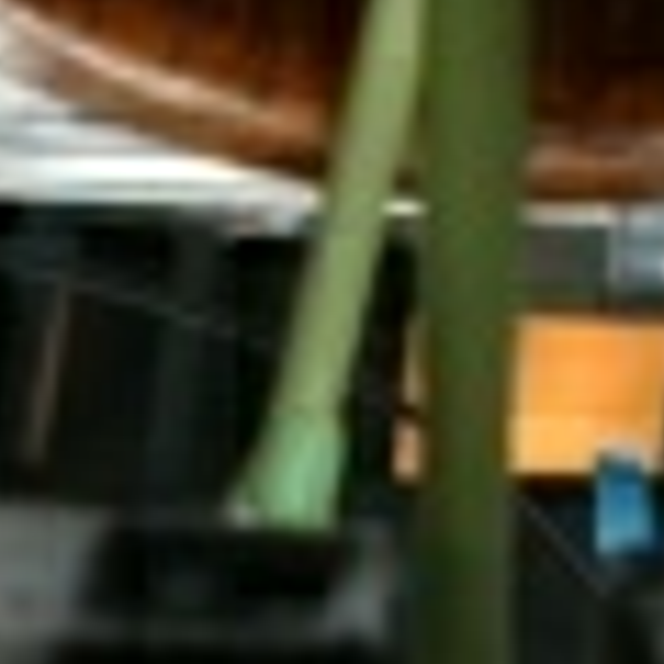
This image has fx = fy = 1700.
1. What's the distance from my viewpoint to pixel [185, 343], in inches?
Around 73.4 in.
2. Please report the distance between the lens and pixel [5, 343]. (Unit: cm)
It's roughly 128.5 cm from the lens.
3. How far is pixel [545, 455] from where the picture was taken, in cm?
Roughly 238.3 cm from the viewpoint.
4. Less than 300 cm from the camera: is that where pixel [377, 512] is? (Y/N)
Y
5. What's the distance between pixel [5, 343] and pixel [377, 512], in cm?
Roughly 31.6 cm.
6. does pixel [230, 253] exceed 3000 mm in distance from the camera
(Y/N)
N
